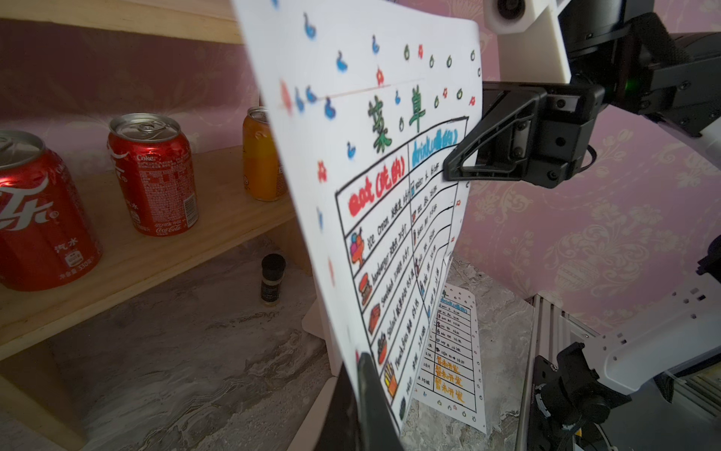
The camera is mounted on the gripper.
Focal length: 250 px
1. Which object is closer to the gripper's fingertips in 3D space, the red can located at 148,146 or the small dark bottle?
red can
2. In the picture, is the red can located at 148,146 further left or further right than the orange can located at 264,179?
left
3. Determine whether the orange can located at 264,179 is down or up from the small dark bottle in the image.
up
4. Is the orange can located at 264,179 at a larger or smaller distance from the camera than the red can located at 148,146? Say farther or closer.
farther
